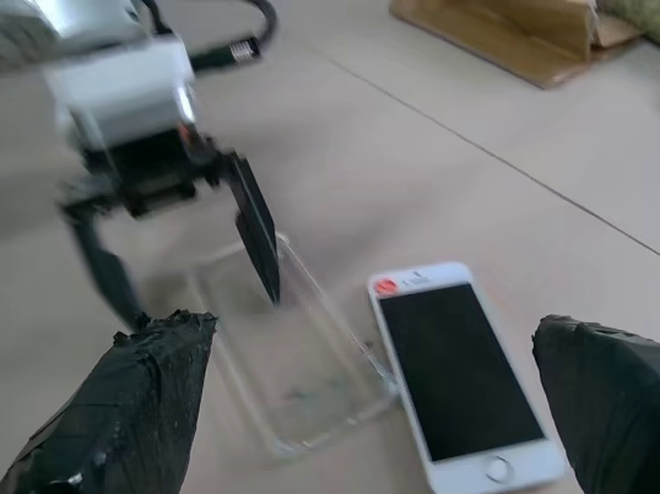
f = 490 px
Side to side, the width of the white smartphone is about five centimetres.
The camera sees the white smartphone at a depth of twenty-two centimetres.
